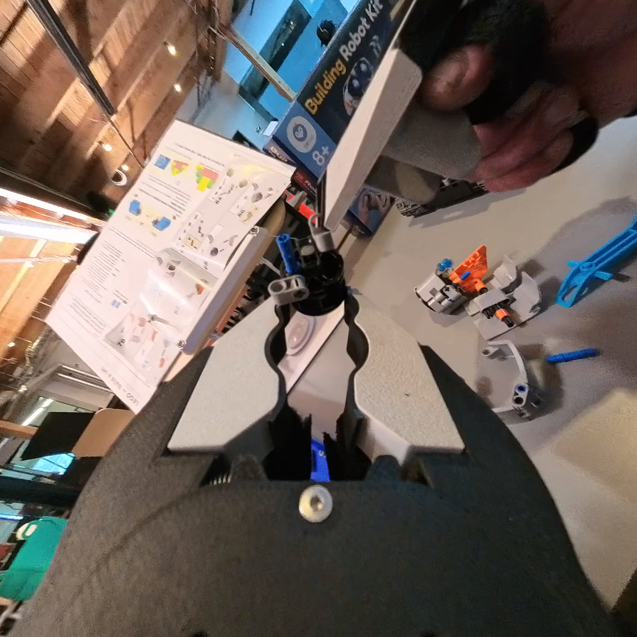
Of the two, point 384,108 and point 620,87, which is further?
point 620,87

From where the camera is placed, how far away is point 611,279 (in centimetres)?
18.0

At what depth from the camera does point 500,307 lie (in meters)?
0.220

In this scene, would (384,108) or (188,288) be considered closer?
(384,108)

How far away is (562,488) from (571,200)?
227 mm

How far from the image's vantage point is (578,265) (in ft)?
0.606

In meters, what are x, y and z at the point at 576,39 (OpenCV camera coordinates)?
(0.110, -0.118, 0.113)

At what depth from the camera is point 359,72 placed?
0.405 metres

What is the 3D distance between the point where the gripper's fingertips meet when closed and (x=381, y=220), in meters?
0.390

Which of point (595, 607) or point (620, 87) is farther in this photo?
point (620, 87)

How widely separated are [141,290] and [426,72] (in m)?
0.463

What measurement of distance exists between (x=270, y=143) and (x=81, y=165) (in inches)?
231.26

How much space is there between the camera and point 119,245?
46.4 centimetres

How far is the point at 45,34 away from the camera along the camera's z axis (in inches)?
114.24

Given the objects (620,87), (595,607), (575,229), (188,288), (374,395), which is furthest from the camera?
(188,288)

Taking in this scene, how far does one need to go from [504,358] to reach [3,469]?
646.1 centimetres

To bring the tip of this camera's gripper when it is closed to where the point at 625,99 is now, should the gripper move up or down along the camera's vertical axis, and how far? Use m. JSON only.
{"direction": "up", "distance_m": 0.089}

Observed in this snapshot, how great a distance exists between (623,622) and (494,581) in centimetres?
14.5

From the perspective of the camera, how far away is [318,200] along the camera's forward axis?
131 millimetres

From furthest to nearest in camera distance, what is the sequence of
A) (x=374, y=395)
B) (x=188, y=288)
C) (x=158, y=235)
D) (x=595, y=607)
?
(x=158, y=235)
(x=188, y=288)
(x=374, y=395)
(x=595, y=607)

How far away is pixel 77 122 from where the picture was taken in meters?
4.090

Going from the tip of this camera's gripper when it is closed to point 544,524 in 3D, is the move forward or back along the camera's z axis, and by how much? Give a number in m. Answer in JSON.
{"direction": "back", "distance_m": 0.102}

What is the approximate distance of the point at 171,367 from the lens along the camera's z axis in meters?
0.393

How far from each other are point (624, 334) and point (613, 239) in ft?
0.216

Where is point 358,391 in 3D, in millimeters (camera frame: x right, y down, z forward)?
(11, 21, 76)

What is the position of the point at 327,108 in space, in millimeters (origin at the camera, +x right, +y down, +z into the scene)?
(13, -313, 398)

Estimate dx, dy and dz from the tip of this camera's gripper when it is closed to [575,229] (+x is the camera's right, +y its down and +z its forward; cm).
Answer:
(20.7, -5.7, 6.4)
